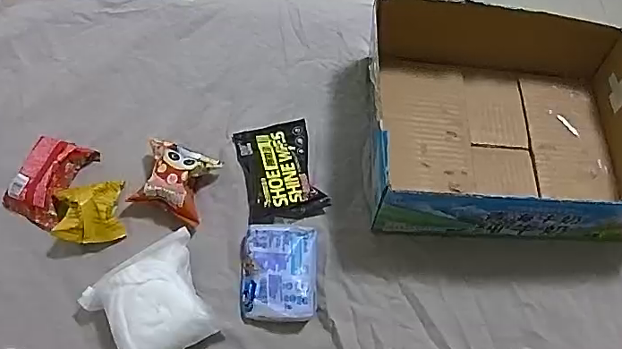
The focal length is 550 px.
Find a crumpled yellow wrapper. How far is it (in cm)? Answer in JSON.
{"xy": [88, 214], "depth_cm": 56.5}
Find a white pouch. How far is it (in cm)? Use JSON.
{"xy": [150, 306], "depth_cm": 50.2}
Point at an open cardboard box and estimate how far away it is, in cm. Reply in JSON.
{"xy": [506, 122], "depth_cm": 65.7}
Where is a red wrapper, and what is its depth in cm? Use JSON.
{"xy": [40, 182], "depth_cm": 60.2}
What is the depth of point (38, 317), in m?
0.547
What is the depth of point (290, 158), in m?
0.631
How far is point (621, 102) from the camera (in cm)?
60.2
